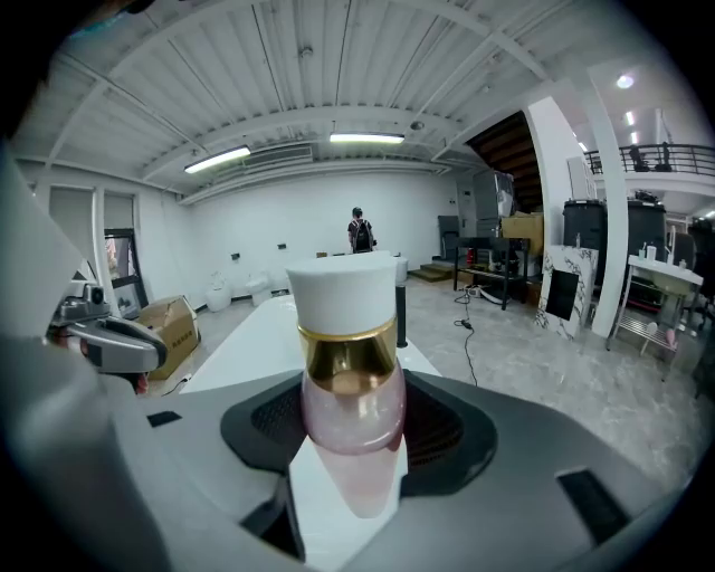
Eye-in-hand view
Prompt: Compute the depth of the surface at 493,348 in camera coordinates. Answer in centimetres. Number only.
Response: 111.2

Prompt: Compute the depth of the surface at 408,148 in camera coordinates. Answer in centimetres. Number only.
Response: 289.5

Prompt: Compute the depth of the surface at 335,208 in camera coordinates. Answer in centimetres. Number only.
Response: 345.7

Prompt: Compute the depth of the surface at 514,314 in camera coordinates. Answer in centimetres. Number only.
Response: 147.8

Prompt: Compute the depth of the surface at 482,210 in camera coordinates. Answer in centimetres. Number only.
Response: 236.1

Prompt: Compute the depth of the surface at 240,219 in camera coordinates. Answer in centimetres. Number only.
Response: 314.0

